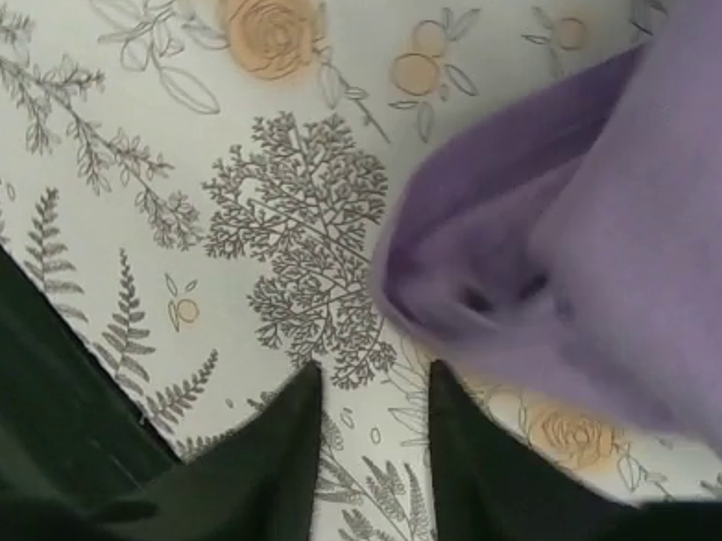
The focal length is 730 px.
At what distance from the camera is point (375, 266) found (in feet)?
0.694

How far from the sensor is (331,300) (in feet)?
0.725

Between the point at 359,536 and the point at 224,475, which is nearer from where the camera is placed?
the point at 224,475

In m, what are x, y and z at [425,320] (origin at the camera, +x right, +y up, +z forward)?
(0.019, -0.014, 0.207)

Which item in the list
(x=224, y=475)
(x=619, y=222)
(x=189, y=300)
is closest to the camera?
(x=224, y=475)

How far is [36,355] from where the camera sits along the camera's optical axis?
24.7cm

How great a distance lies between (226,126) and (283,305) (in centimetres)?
5.6

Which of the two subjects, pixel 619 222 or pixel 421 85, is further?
pixel 421 85

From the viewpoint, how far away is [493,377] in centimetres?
21.4

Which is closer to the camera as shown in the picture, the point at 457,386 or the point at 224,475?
the point at 224,475

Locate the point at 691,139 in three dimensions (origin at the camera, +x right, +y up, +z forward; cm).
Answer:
(7.5, 3.0, 16.3)

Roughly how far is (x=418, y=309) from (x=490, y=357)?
0.079 ft

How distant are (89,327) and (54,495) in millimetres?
69

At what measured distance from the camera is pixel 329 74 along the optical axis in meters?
0.203

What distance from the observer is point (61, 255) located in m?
0.235

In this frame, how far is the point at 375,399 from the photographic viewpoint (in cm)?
22.7

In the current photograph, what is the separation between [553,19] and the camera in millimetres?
188

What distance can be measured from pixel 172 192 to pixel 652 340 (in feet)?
0.467

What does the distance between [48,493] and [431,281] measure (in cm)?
16.5

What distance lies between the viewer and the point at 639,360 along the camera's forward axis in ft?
0.563

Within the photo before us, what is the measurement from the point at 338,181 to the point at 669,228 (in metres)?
0.091

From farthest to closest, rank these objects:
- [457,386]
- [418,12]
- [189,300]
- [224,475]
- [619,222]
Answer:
1. [189,300]
2. [418,12]
3. [619,222]
4. [457,386]
5. [224,475]

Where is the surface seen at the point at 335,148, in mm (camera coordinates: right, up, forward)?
(-7, 35, 208)
